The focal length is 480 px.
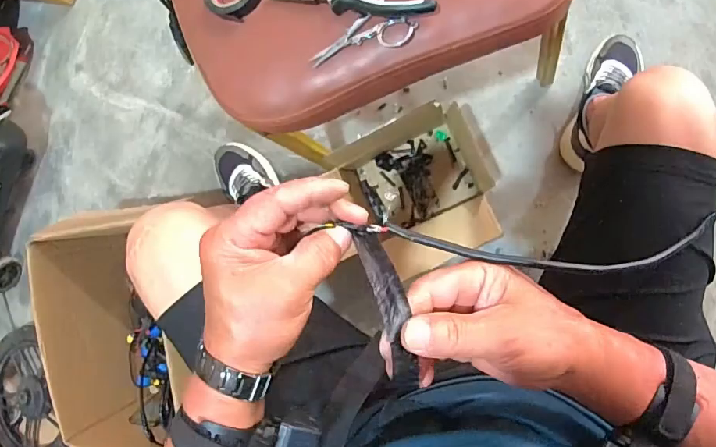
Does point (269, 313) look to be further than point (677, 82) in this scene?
No

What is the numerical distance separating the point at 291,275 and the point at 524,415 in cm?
20.2

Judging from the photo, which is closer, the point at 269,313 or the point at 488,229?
the point at 269,313

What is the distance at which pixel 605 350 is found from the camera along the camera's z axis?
0.844 ft

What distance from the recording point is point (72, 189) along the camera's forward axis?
41.80 inches

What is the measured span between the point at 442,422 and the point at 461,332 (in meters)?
0.122

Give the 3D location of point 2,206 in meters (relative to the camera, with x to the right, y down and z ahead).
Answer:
(-0.933, -0.094, 1.014)

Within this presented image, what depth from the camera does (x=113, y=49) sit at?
1019 millimetres

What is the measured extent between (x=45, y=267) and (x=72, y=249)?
83mm

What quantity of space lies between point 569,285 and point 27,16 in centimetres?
152.4

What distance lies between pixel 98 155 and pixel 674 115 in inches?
44.92

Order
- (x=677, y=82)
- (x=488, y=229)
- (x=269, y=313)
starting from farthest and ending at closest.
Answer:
(x=488, y=229), (x=677, y=82), (x=269, y=313)

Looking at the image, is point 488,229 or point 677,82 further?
point 488,229

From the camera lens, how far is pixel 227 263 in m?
0.266

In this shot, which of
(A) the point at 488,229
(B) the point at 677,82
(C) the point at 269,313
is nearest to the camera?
(C) the point at 269,313

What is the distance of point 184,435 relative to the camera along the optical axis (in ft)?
0.894

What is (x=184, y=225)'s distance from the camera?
43.8 cm

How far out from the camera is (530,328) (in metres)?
0.251

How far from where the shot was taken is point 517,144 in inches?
31.92

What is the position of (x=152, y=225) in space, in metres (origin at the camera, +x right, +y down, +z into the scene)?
(-0.197, -0.004, 0.434)

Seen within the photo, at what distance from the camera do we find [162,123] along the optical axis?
0.979m

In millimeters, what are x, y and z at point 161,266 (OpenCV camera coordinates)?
(-184, 35, 423)

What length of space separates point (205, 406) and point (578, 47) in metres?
0.833
